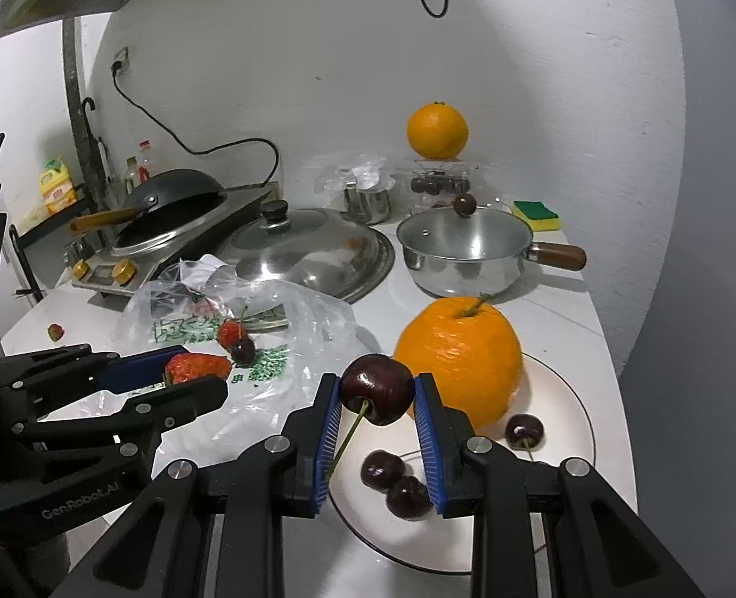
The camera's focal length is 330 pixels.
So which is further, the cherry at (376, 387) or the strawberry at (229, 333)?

the strawberry

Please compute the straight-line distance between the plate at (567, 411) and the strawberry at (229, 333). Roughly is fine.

about 33 centimetres

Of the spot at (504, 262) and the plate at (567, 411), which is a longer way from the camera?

the spot at (504, 262)

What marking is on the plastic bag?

green printed characters

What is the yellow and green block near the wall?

a kitchen sponge

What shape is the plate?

The plate is round.

